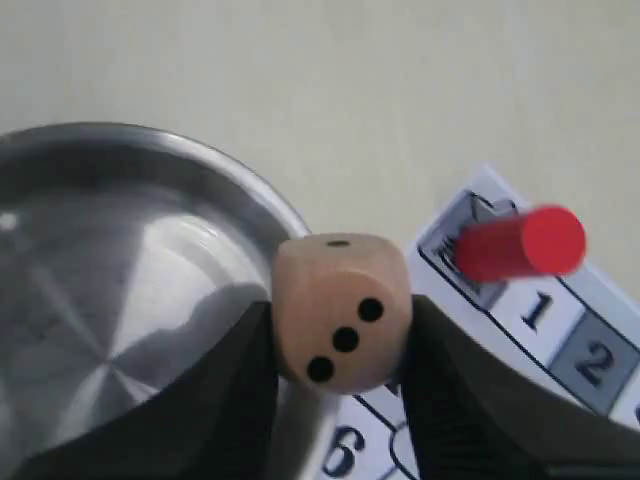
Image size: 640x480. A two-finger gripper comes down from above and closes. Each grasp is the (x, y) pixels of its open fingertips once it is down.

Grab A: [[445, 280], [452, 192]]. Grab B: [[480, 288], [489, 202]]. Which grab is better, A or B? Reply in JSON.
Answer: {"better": "B", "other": "slips"}

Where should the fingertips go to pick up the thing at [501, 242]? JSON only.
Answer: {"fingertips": [[495, 197], [523, 303]]}

